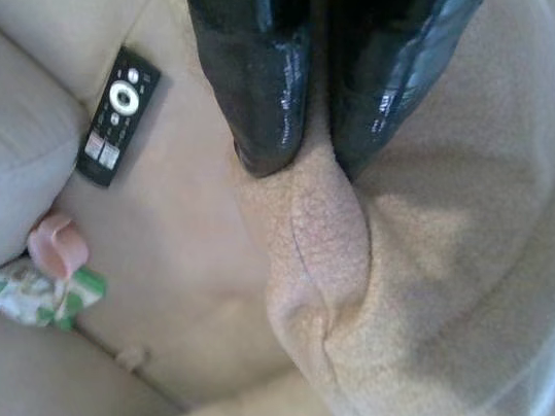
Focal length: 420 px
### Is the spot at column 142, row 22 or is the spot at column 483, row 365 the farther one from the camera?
The spot at column 142, row 22, by depth.

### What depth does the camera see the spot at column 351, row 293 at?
About 9.3 cm from the camera.

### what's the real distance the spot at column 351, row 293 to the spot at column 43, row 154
It's about 35.5 cm.

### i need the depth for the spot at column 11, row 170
That's 34.2 cm.

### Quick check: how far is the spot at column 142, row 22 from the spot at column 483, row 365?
It's about 36.3 cm.

